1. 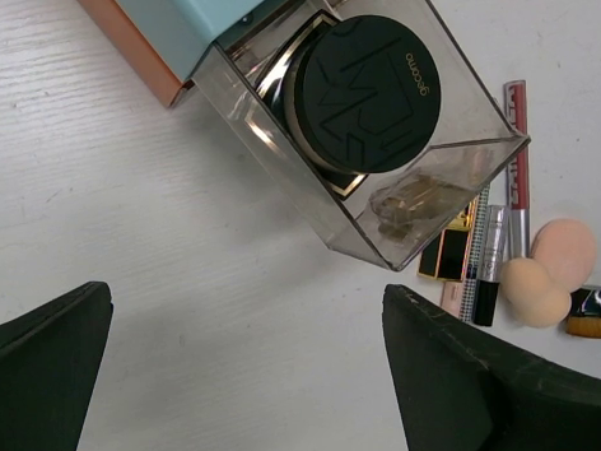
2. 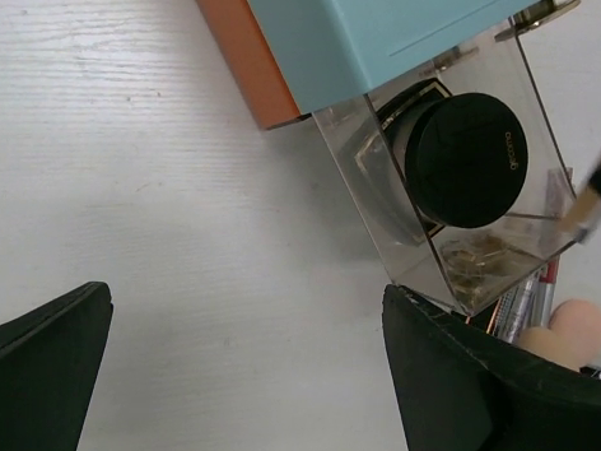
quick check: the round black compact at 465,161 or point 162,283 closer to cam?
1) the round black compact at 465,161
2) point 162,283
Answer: 1
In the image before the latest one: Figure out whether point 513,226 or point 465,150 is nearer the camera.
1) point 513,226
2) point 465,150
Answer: 2
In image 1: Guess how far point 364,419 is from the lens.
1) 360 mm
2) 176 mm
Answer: 1
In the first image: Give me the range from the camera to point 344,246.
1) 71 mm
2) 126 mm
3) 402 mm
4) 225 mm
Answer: 4
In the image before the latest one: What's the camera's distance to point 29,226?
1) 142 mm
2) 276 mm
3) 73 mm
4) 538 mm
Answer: 2
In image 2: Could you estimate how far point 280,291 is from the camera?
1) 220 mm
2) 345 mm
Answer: 2
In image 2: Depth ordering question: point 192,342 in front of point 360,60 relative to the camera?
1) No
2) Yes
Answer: 1
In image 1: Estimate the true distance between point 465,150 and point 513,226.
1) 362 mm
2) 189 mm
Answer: 2
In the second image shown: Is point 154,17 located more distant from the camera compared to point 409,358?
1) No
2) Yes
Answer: 2
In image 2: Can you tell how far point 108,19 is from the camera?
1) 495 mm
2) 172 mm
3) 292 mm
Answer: 3
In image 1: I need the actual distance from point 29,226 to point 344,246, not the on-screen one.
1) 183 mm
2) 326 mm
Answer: 1
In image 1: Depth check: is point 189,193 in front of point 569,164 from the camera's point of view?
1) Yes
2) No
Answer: 1
